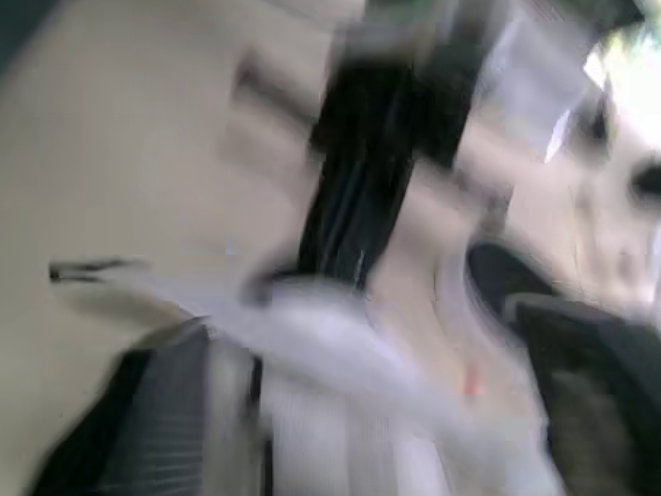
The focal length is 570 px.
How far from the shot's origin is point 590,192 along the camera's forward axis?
46.8 centimetres

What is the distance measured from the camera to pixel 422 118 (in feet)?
0.649

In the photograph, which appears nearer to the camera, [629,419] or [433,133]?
[629,419]

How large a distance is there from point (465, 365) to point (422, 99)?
0.126 meters

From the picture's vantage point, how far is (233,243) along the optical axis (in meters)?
0.224

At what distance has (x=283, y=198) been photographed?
253mm

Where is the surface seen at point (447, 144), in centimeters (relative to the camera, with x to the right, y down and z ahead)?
(3.9, -3.4, 19.0)

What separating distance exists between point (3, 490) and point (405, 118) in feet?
0.533

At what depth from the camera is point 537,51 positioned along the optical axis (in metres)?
0.149

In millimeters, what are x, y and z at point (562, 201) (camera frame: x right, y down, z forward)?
(176, -35, 432)

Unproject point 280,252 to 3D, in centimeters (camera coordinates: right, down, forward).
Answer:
(-2.1, 0.2, 23.8)

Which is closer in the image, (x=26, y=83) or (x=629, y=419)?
(x=629, y=419)

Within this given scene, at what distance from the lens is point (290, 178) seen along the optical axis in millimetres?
261

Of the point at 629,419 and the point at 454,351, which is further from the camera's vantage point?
the point at 454,351

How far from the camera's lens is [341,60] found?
0.212m

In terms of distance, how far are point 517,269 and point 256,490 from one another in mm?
192

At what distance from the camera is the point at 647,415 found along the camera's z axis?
67 mm

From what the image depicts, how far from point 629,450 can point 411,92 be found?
5.95 inches

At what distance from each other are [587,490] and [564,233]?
1.183 ft

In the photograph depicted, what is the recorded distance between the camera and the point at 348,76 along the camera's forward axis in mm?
208

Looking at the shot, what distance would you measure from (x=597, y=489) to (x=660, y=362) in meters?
0.019
